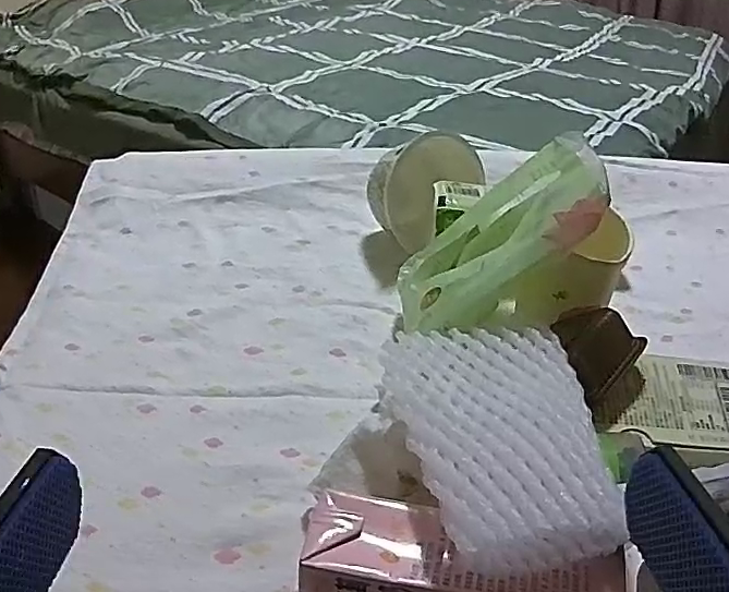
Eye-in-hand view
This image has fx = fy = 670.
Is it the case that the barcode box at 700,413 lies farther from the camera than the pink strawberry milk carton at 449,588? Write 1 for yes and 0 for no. 1
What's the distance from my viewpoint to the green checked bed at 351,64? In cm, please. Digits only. 154.7
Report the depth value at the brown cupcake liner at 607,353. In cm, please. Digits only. 32.2
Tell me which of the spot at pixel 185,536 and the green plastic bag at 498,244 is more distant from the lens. green plastic bag at 498,244
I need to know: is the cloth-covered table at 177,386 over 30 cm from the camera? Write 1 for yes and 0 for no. 1
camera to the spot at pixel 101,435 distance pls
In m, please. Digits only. 0.340
